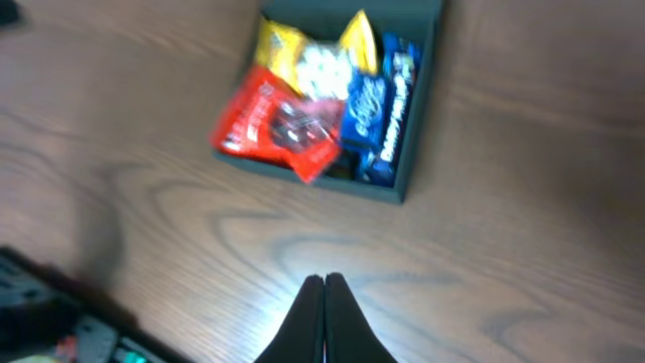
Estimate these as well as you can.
Q: What's the blue packet at [364, 117]'s width in centimeters? Roughly is fine. Number only.
A: 4
Q: Work out how far the box at [408, 18] is from the camera's viewpoint. [centimeters] Roughly is fine. Number only.
A: 33
